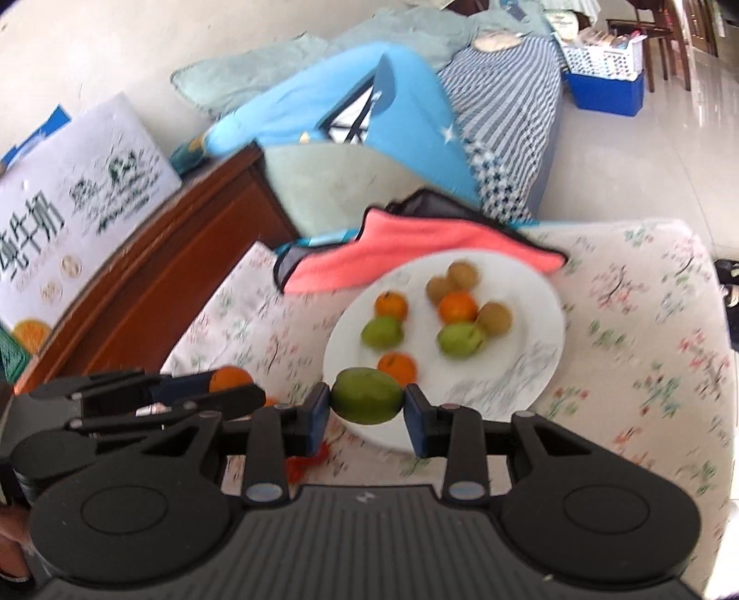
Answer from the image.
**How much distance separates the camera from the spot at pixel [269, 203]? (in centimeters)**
53.1 centimeters.

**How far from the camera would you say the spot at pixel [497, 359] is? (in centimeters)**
24.3 centimeters.

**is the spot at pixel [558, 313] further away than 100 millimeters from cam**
Yes.

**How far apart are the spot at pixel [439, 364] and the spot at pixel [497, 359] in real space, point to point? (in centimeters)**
4.6 centimeters.

